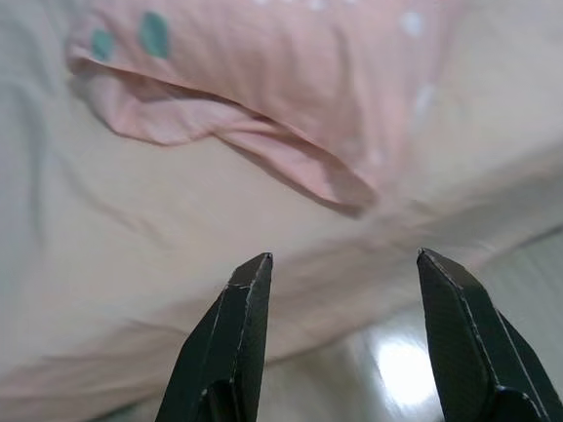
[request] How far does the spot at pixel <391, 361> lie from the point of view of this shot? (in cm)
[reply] 66.9 centimetres
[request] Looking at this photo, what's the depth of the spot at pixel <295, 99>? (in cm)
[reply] 37.4 centimetres
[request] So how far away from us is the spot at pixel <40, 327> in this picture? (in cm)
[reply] 38.1 centimetres
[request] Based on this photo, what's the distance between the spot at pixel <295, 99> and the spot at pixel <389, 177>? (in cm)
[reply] 12.7 centimetres
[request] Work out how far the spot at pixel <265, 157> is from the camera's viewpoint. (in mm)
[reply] 419 millimetres
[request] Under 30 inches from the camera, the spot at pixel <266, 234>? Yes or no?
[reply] yes
